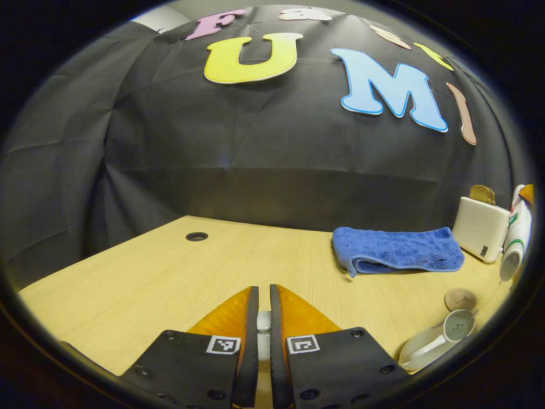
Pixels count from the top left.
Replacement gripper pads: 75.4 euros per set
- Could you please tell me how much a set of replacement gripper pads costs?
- 75.4 euros
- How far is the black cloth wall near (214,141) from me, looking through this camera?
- 0.469 m
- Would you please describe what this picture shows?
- A two-fingered gripper faces a light wooden table holding a blue cloth, a white toaster with bread in it and a few other items, with colourful letters on a black fabric backdrop.
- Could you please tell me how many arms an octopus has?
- Eight arms
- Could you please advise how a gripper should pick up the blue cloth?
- Pinch a raised fold or edge of the cloth and lift it gently.
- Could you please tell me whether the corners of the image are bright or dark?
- They are dark.
